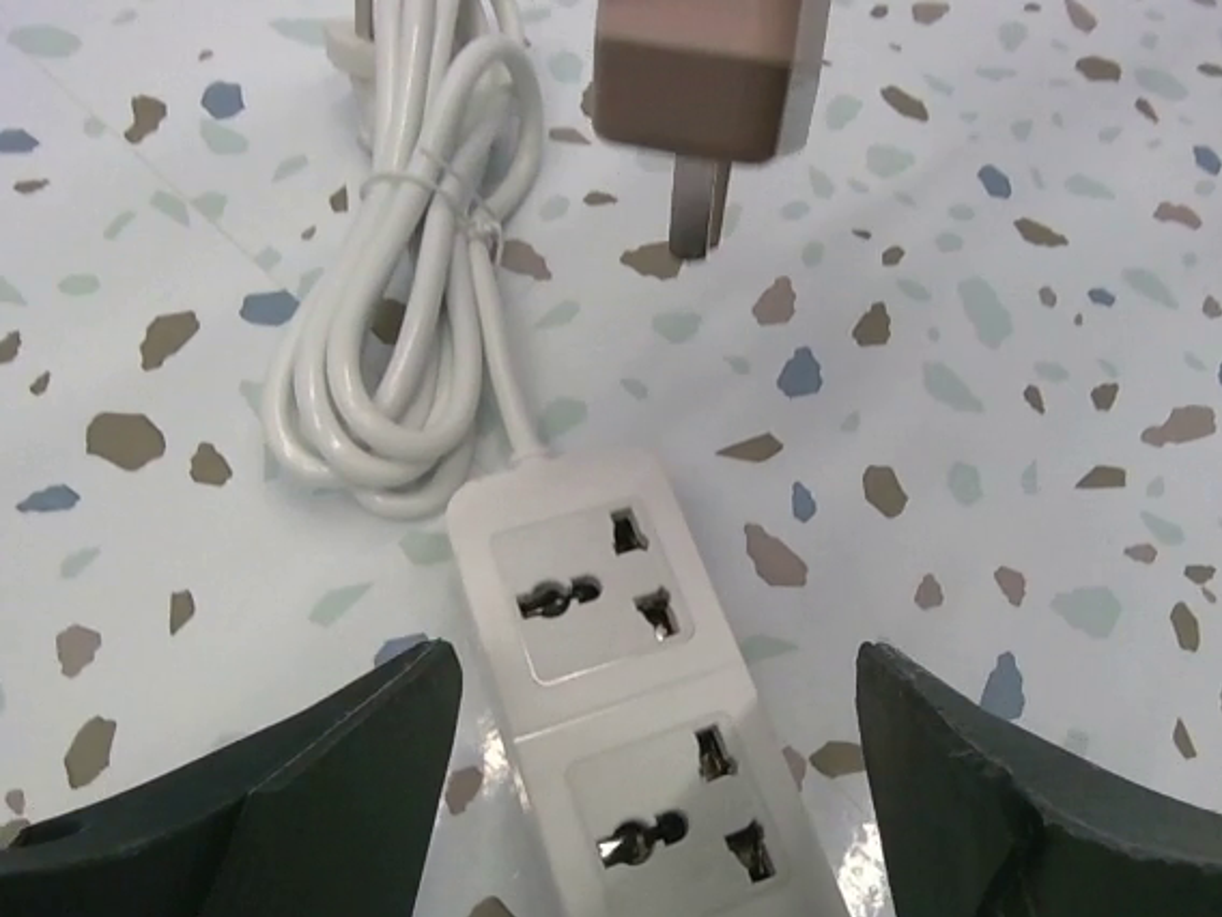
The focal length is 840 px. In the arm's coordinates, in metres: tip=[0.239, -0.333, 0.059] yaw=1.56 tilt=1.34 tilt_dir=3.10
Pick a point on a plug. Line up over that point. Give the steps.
Plug: at (700, 80)
Where the gripper would land: (646, 692)
Error right in the picture ~ -0.003 m
Error up in the picture ~ 0.052 m
Picture right, in the arm's axes = (cos(yaw), sin(yaw)) = (cos(1.56), sin(1.56)) = (0.011, 1.000)
Picture up, in the arm's axes = (-sin(yaw), cos(yaw)) = (-1.000, 0.011)
Move = error right * picture right + error up * picture up = -0.003 * (0.011, 1.000) + 0.052 * (-1.000, 0.011) = (-0.052, -0.002) m
Target = tip + move = (0.239, -0.333) + (-0.052, -0.002) = (0.187, -0.335) m
Length of the move = sqrt((-0.052)**2 + (-0.002)**2) = 0.052 m
Already lined up (within 0.02 m)? 0.052 >= 0.02, so no
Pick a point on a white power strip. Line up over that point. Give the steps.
White power strip: at (704, 909)
Where the gripper would land: (646, 692)
Error right in the picture ~ 0.012 m
Error up in the picture ~ -0.039 m
Picture right, in the arm's axes = (cos(yaw), sin(yaw)) = (cos(1.56), sin(1.56)) = (0.011, 1.000)
Picture up, in the arm's axes = (-sin(yaw), cos(yaw)) = (-1.000, 0.011)
Move = error right * picture right + error up * picture up = 0.012 * (0.011, 1.000) + (-0.039) * (-1.000, 0.011) = (0.039, 0.012) m
Target = tip + move = (0.239, -0.333) + (0.039, 0.012) = (0.278, -0.321) m
Length of the move = sqrt(0.039**2 + 0.012**2) = 0.041 m
Already lined up (within 0.02 m)? 0.041 >= 0.02, so no
